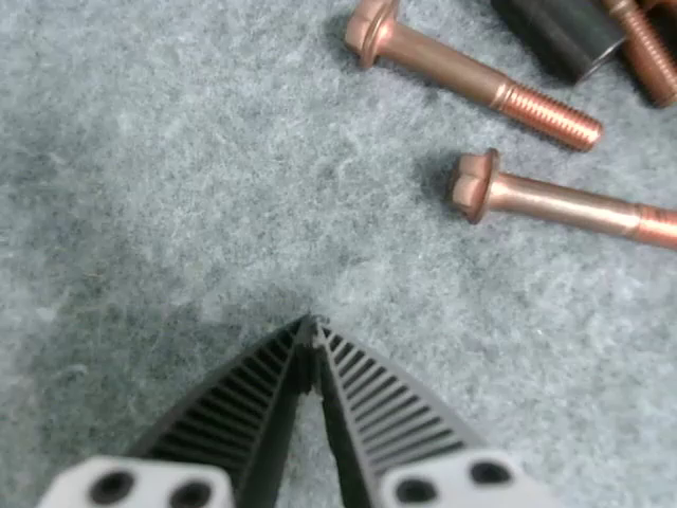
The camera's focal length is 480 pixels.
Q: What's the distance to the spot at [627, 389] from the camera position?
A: ~0.124 meters
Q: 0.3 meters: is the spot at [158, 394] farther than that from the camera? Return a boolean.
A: false
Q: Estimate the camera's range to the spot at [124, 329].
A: ~0.144 meters
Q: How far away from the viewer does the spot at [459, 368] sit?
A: ~0.129 meters
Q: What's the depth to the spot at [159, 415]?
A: ~0.141 meters
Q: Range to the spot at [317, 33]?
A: ~0.144 meters
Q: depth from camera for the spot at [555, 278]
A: ~0.128 meters
